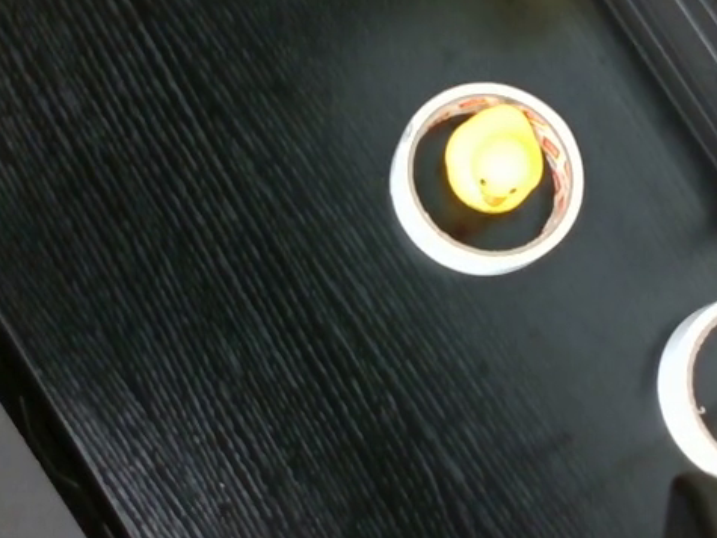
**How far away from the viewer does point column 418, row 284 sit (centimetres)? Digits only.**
45.5

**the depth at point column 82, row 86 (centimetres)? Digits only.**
45.0

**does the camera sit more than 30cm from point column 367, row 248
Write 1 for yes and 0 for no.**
1

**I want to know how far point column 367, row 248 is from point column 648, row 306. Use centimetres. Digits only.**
14.9

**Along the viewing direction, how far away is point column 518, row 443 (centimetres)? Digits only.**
44.6

